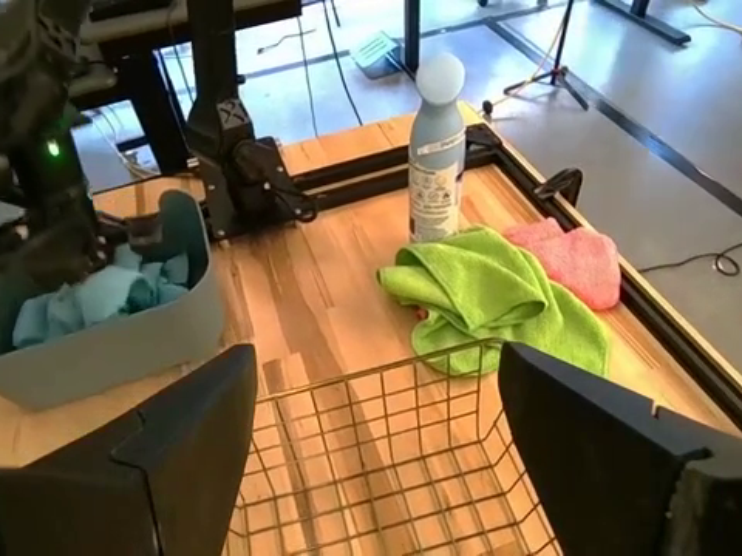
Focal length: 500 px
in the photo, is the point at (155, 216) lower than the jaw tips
no
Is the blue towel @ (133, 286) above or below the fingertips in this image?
above
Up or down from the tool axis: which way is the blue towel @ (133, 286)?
down
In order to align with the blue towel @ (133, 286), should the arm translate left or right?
left
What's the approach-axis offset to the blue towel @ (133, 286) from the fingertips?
~0.368 m
